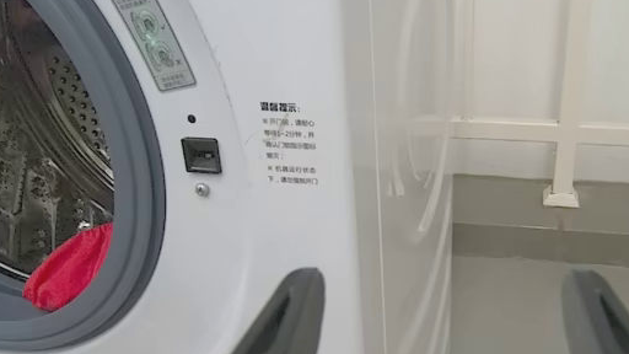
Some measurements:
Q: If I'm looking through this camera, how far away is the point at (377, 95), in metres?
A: Looking through the camera, the point at (377, 95) is about 0.338 metres away.
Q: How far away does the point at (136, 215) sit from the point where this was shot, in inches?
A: Seen from the camera, the point at (136, 215) lies at a depth of 15.4 inches.
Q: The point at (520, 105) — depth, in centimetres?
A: From where the picture was taken, the point at (520, 105) is about 105.9 centimetres away.
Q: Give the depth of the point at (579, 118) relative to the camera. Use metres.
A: From where the picture was taken, the point at (579, 118) is about 0.999 metres away.
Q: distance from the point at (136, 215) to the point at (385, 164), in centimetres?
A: The segment joining the point at (136, 215) and the point at (385, 164) has a length of 15.4 centimetres.
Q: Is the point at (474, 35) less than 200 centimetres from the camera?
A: Yes
